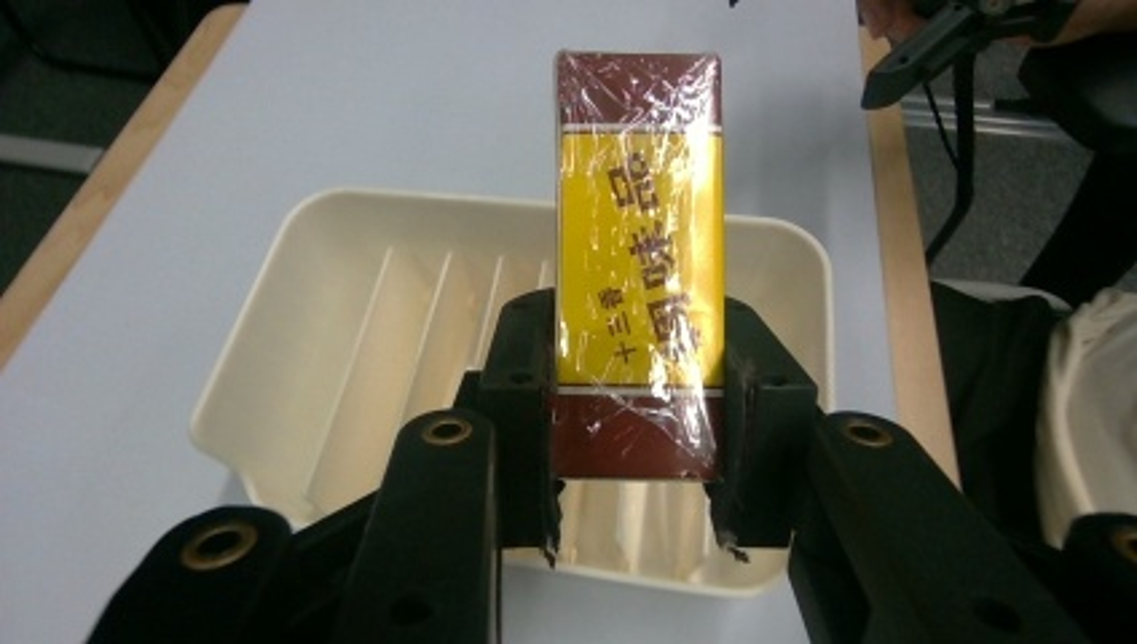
Along whichever side is longest, how long is the yellow-and-maroon box, in centimeters? Roughly is fine. Return JSON. -> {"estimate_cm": 7}
With the gripper opened to 1 centimeter, will the yellow-and-maroon box fit between the fingers? Return JSON. -> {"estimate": false}
